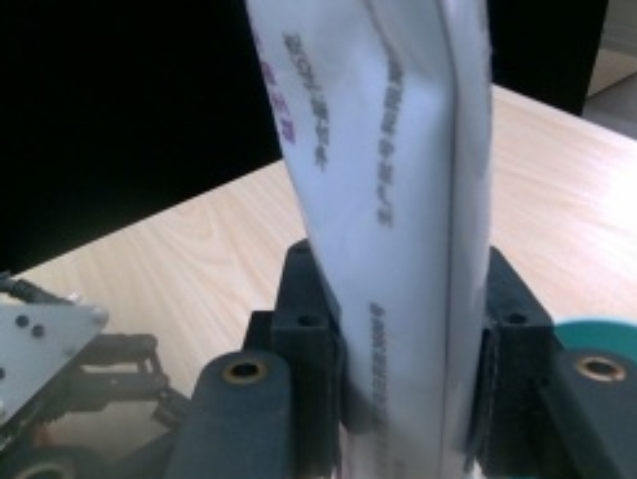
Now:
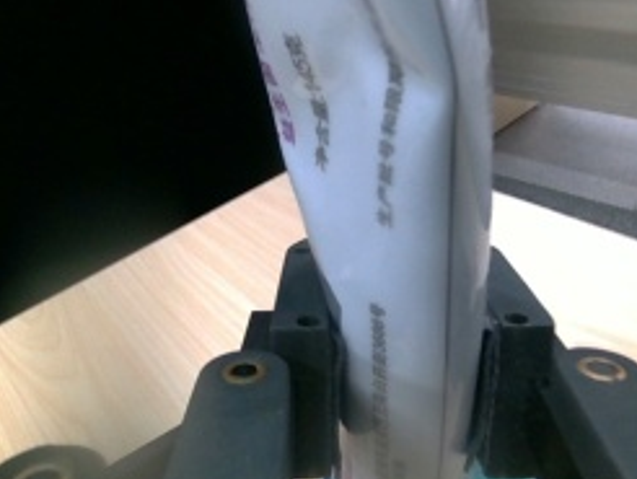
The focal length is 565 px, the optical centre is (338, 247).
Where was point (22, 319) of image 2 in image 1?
[174, 216]
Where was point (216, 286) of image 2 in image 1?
hidden
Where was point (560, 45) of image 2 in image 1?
out of view
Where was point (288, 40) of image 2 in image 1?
on the gripper
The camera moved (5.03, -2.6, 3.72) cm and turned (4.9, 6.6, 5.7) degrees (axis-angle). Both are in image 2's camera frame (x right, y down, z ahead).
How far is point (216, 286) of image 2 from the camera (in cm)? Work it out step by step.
Match in image 1: hidden, so can't triangulate
Depth by eye ≈ 44.7 cm
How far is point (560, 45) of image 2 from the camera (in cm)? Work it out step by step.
Match in image 1: out of view, so can't triangulate
Depth by eye ≈ 146.9 cm
